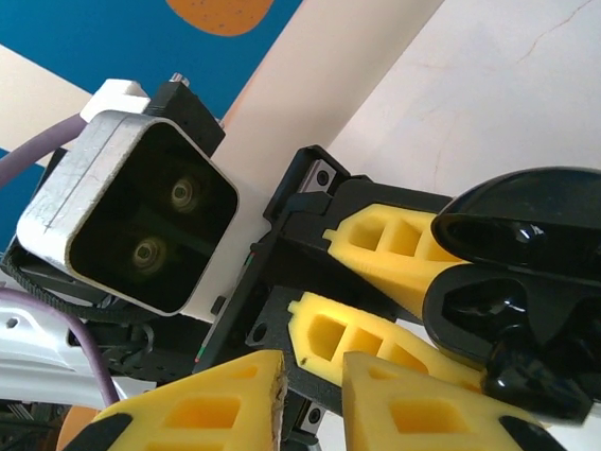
What's the distance to the point at (x=413, y=90) from the camera position? Roughly is fine.
Answer: ~20 inches
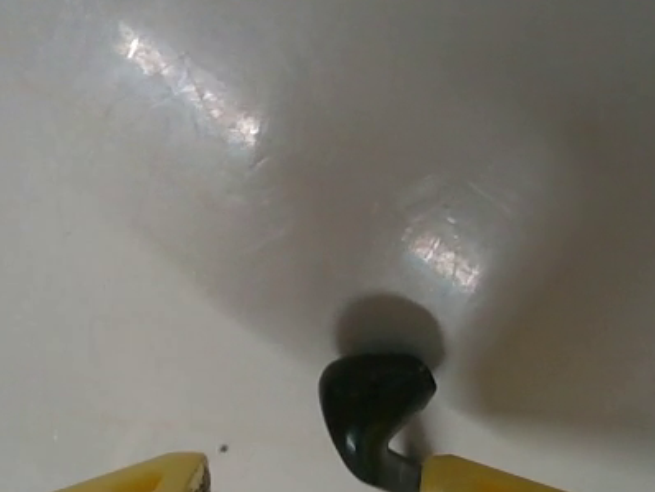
What's the distance to the point at (x=425, y=86) from the camera position? Roughly is fine.
Answer: ~3 inches
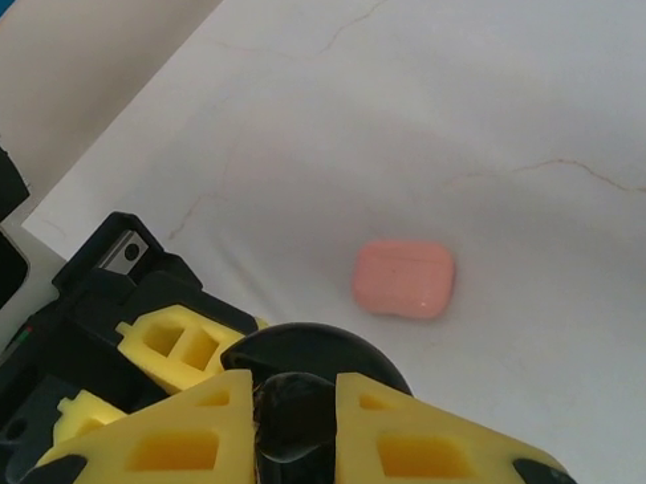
What's the distance to the point at (x=519, y=224) from the camera position? Roughly is fine.
Answer: ~12 inches
